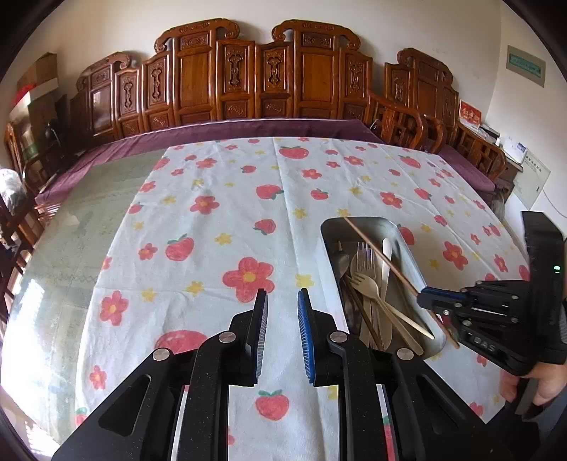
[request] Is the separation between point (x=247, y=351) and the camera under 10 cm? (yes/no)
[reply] yes
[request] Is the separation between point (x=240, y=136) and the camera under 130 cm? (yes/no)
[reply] yes
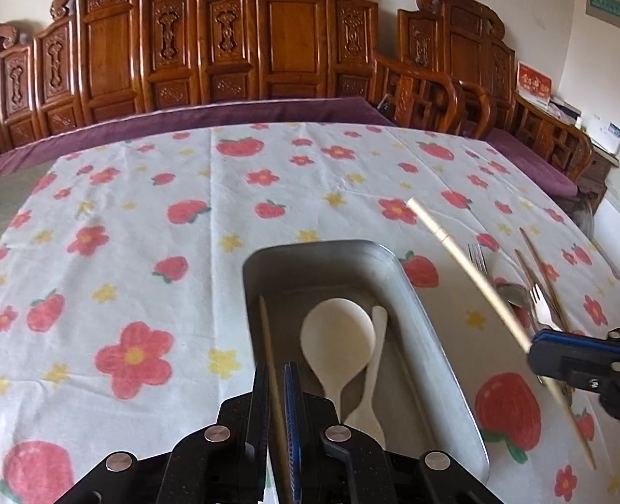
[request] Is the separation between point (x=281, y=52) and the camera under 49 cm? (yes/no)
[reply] no
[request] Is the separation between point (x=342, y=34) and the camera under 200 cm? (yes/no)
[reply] yes
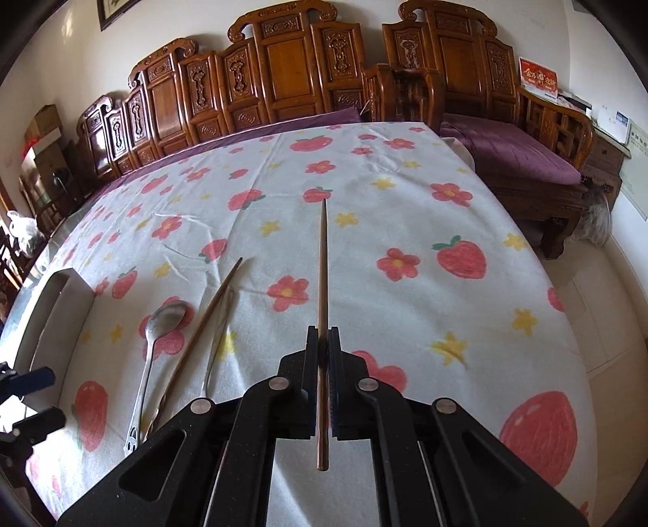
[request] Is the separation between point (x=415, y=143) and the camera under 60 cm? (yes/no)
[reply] yes
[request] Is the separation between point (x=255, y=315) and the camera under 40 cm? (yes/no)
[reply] yes
